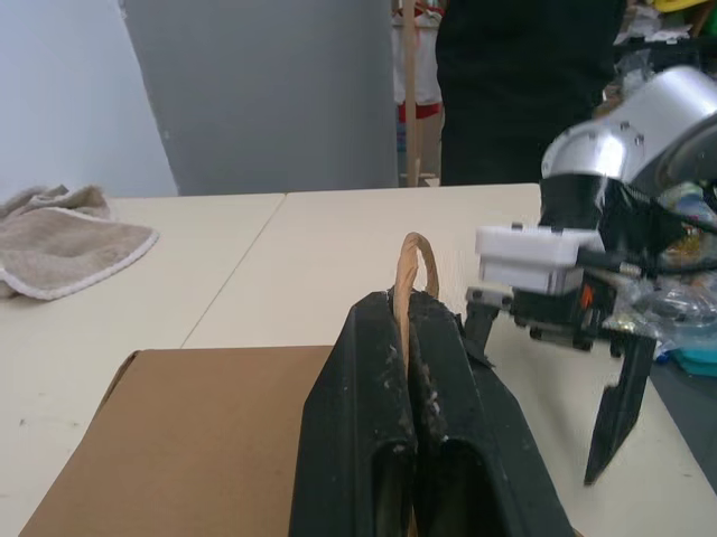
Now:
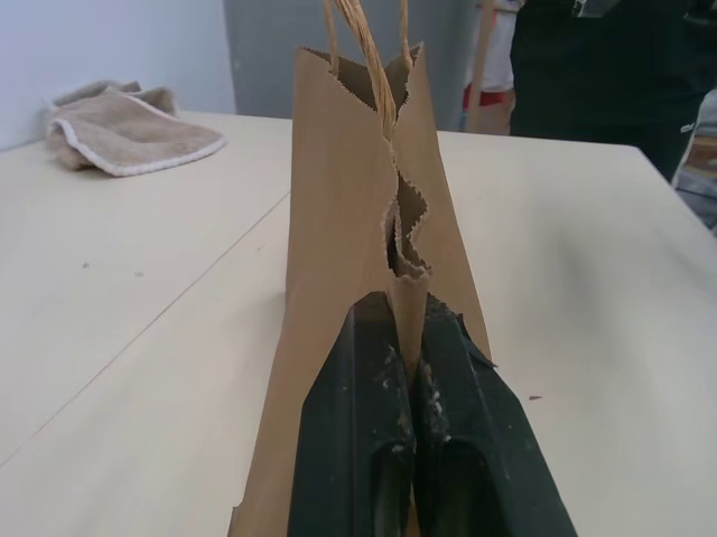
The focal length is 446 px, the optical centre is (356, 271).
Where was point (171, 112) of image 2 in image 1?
[103, 206]
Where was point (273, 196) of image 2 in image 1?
[202, 302]
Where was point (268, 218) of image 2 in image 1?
[196, 333]
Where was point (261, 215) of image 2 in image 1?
[190, 329]
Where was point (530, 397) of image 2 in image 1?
hidden
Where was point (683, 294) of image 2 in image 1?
[569, 361]
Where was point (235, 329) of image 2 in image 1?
hidden
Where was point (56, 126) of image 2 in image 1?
out of view
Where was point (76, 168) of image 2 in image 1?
[6, 296]
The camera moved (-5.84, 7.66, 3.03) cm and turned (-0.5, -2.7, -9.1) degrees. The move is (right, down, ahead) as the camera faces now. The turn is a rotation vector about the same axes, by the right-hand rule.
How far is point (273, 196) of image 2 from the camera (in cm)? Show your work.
Same point in image 1: (202, 302)
Lens distortion: small
Without the rotation = (202, 302) rotated by (0.5, 2.7, 9.1) degrees = (223, 275)
Disparity in y = 275 - 196 = 79 px
Pixels from centre = 275 - 271 = 4 px
Depth = (focal length × move down - pixels from centre × move ahead) / disparity = (446 × 7.66 - 4 × 3.03) / 79 = (3416.36 - 12.12) / 79 = 3404.24 / 79 = 43.1 cm
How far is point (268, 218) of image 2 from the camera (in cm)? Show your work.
Same point in image 1: (196, 333)
Lens distortion: small
Without the rotation = (196, 333) rotated by (0.5, 2.7, 9.1) degrees = (212, 304)
Disparity in y = 304 - 218 = 86 px
Pixels from centre = 304 - 271 = 33 px
Depth = (focal length × move down - pixels from centre × move ahead) / disparity = (446 × 7.66 - 33 × 3.03) / 86 = (3416.36 - 99.99) / 86 = 3316.37 / 86 = 38.6 cm
